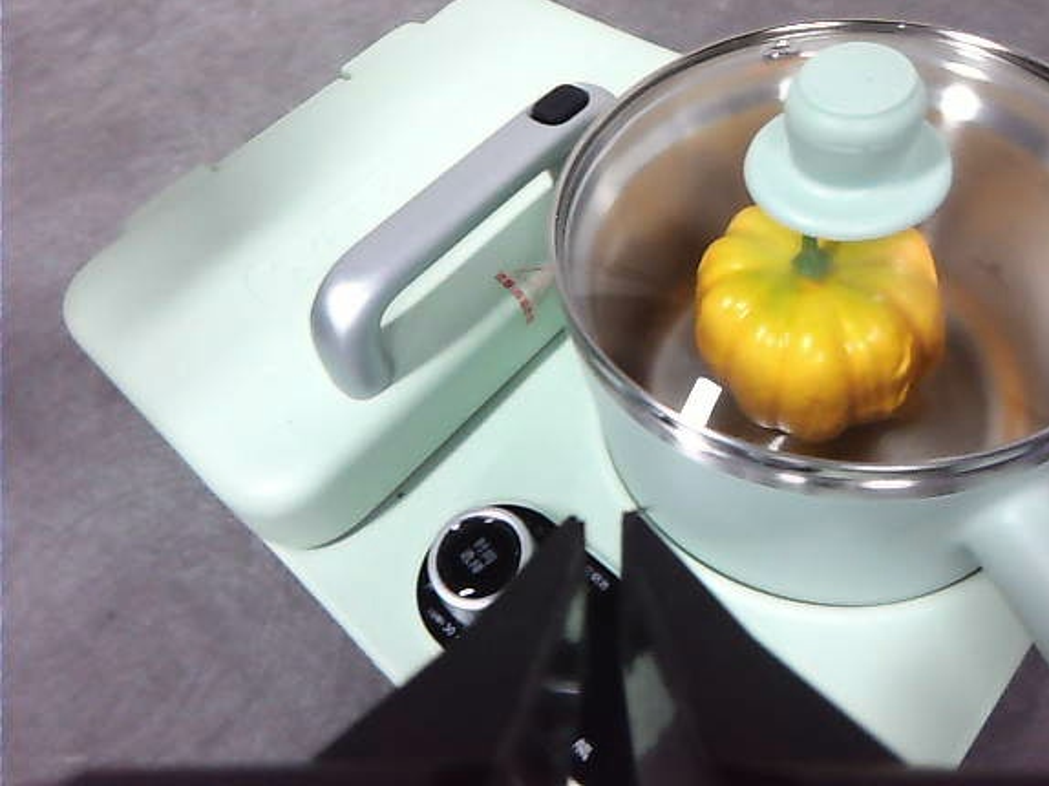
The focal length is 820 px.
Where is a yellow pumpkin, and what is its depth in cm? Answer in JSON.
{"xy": [817, 333], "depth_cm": 24.9}
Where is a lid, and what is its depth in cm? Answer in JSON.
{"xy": [1046, 229], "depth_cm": 23.6}
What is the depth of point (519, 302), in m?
0.295
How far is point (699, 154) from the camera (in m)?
0.276
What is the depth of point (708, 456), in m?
0.193
